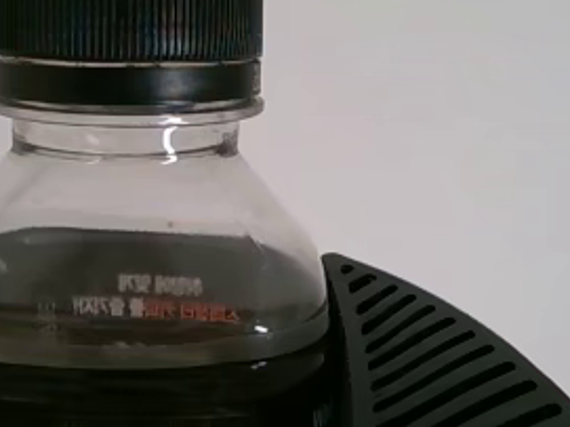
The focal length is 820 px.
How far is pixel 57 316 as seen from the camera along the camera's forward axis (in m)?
0.094

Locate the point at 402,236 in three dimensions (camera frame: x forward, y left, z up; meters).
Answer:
(0.731, -0.099, -0.021)

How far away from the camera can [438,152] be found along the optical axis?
0.653 metres

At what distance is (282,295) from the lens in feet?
0.343

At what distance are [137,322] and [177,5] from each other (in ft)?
0.126

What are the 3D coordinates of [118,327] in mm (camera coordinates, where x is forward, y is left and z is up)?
(94, 19, -13)

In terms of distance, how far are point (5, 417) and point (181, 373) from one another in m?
0.021

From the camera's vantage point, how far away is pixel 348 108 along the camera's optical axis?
2.005 ft

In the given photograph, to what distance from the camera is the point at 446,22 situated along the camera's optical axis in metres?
0.556

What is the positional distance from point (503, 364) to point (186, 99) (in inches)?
1.98

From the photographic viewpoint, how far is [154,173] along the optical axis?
0.349 feet

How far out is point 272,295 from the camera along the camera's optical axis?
0.339ft

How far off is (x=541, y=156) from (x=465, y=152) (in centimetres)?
5.8

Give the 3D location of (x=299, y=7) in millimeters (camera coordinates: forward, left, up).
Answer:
(540, -8, 132)

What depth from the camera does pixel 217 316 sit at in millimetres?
98

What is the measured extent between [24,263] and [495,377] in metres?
0.058

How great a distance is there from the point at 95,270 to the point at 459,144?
0.572 m

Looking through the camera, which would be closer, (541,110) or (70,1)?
(70,1)

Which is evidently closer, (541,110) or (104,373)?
(104,373)

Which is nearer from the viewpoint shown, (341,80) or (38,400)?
(38,400)

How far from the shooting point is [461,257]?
76.0 cm
